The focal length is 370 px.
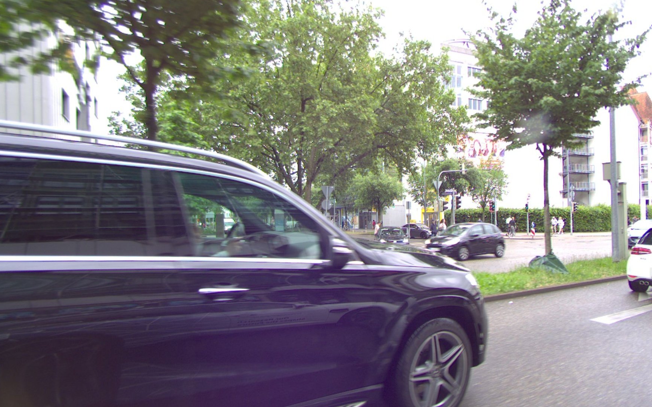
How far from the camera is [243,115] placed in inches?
236

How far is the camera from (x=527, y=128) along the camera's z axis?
33.8 feet

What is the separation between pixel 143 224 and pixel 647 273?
8.96 meters

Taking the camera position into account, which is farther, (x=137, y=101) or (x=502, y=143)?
(x=502, y=143)

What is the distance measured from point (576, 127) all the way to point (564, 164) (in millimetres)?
62087

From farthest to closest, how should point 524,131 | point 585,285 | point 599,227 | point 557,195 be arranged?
point 557,195 → point 599,227 → point 524,131 → point 585,285

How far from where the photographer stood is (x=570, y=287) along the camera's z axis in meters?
7.66

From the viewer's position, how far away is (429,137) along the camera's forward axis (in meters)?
24.4

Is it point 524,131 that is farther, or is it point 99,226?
point 524,131

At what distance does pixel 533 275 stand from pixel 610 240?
5800 millimetres

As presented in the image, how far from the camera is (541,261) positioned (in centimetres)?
918

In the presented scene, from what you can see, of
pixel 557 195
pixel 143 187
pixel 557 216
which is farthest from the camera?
pixel 557 195

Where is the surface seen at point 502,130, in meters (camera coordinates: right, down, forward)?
(4.66, -1.85, 9.64)

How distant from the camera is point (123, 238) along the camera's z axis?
175 centimetres

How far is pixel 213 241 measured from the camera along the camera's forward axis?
9.68 ft

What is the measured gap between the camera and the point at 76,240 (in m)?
1.69

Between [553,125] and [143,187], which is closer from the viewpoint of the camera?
[143,187]

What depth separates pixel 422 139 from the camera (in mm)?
26158

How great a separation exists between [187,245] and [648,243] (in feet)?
28.0

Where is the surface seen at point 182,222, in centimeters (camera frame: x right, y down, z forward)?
(-115, 15, 298)

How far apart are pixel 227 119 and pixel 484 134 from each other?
24.3 ft

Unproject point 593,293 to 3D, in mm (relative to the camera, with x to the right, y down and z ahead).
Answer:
(5334, 1732, 7167)

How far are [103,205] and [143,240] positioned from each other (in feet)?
0.75
